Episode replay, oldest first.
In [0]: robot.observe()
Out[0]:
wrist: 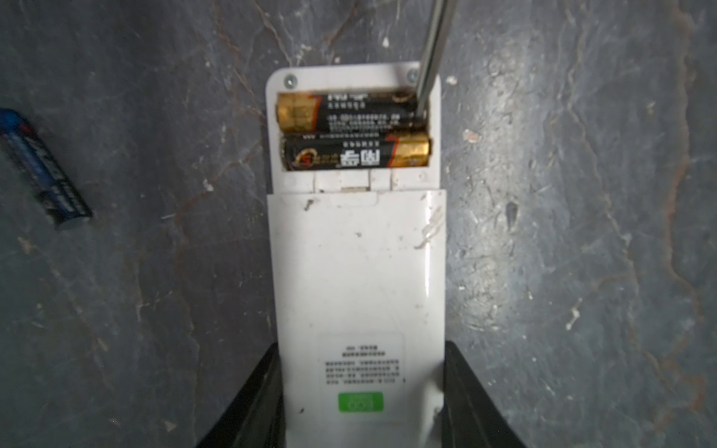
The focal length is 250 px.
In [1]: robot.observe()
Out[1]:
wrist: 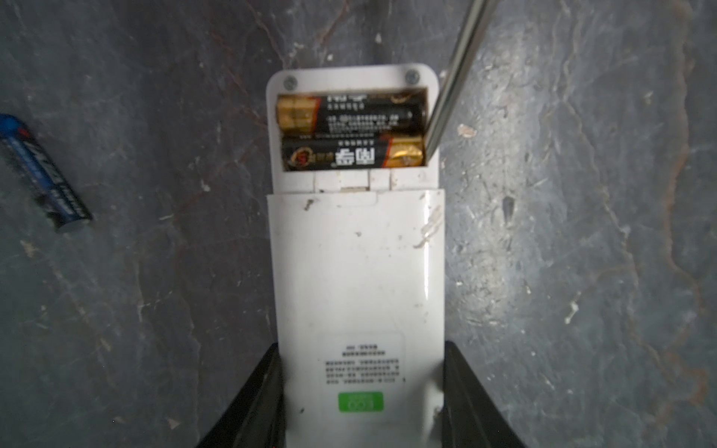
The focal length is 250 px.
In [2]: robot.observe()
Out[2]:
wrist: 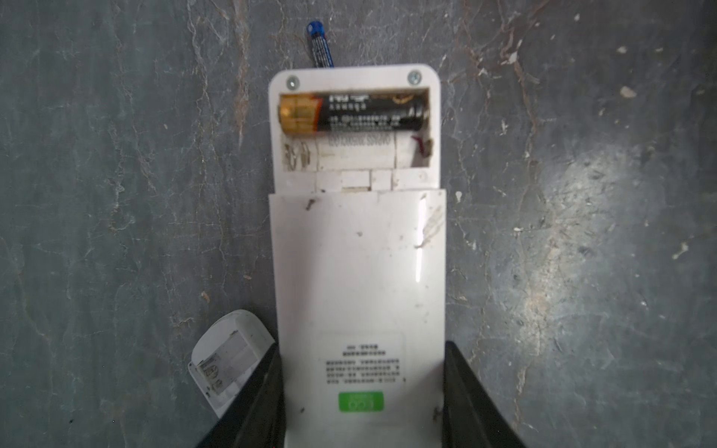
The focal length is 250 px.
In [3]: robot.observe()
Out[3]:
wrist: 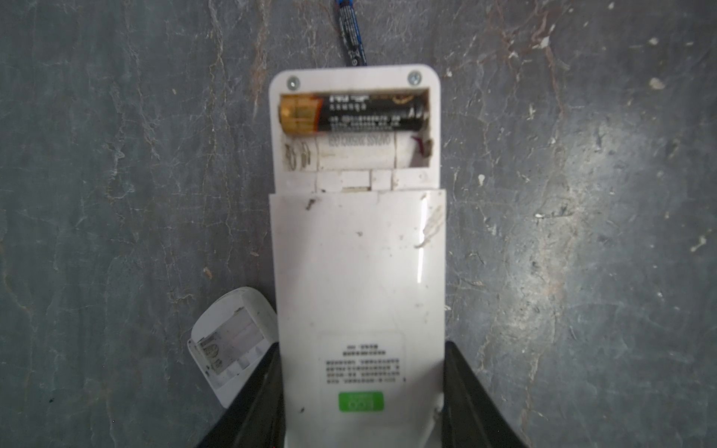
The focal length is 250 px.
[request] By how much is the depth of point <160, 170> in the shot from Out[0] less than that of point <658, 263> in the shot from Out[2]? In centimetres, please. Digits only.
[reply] 2.8
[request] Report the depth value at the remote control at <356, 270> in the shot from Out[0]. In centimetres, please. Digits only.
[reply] 7.7
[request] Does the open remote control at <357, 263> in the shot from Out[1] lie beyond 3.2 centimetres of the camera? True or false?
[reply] True.
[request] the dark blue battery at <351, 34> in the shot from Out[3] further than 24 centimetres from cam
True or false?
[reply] False.
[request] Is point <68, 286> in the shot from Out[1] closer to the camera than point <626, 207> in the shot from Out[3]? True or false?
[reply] True.
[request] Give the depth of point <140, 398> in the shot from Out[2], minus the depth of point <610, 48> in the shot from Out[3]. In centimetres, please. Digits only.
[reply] 8.2
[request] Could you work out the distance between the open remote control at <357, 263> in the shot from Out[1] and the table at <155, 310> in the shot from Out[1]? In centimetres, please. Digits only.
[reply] 8.9
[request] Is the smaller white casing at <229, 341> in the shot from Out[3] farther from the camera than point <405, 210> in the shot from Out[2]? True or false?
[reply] True.
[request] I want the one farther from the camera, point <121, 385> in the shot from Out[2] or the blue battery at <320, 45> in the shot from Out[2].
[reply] point <121, 385> in the shot from Out[2]
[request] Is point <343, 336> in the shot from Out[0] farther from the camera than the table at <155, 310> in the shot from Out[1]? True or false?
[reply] False.
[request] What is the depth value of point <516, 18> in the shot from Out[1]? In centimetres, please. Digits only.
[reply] 8.2
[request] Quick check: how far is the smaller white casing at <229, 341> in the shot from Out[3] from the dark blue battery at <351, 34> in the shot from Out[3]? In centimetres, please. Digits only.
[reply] 19.0
